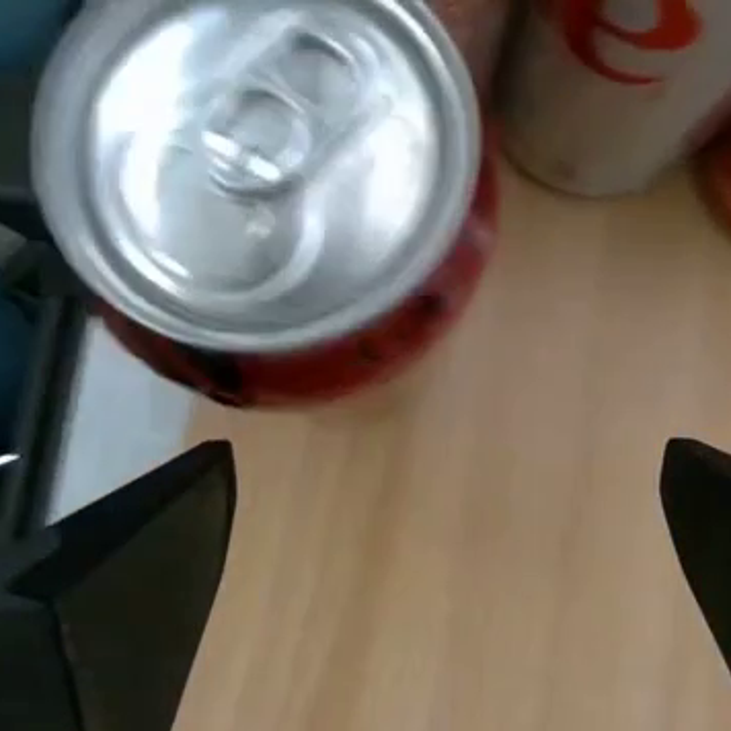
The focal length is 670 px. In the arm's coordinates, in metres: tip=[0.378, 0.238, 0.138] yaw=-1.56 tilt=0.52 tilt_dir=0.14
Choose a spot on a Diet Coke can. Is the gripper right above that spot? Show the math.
Diet Coke can: pixel (633, 70)
Spot straight below the gripper: (446, 481)
Error right in the picture ≈ 0.037 m
Error up in the picture ≈ 0.081 m
Picture right, in the arm's axes = (cos(yaw), sin(yaw)) = (cos(-1.56), sin(-1.56)) = (0.011, -1.000)
Picture up, in the arm's axes = (-sin(yaw), cos(yaw)) = (1.000, 0.011)
Move = error right × picture right + error up × picture up = 0.037 × (0.011, -1.000) + 0.081 × (1.000, 0.011) = (0.081, -0.036) m
New position = tip + move = (0.378, 0.238) + (0.081, -0.036) = (0.459, 0.202) m
Distance to move = √(0.081² + (-0.036)²) = 0.089 m
Lined up (within 0.02 m)? 0.089 ≥ 0.02, so no
